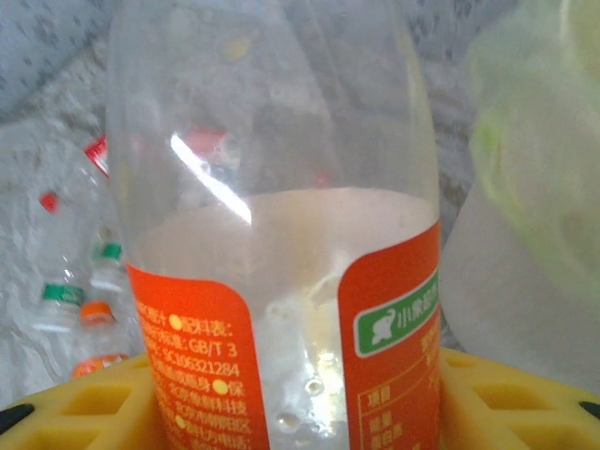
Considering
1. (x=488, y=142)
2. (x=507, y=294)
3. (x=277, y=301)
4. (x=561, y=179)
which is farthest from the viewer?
(x=507, y=294)

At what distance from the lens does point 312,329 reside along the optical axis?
0.050 m

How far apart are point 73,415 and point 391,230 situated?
6.1cm

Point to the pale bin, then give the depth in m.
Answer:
(534, 187), 0.162 m

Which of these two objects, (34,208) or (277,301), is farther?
(34,208)

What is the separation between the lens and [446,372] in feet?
0.243

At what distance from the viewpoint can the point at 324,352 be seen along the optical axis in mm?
50

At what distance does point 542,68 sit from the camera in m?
0.144

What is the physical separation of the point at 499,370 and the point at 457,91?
0.533 meters

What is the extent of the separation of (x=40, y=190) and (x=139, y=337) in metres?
0.277

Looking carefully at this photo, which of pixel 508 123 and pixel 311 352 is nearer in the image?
pixel 311 352

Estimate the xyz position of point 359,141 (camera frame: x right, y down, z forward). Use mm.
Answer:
(9, -13, 58)

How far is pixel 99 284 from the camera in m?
0.406

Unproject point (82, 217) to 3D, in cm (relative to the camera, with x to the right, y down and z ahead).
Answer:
(-29.4, -1.0, 48.7)

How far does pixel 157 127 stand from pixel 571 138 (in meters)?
0.147

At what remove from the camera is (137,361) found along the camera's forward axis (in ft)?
0.267

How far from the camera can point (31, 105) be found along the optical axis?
592 millimetres

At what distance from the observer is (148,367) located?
0.079 m
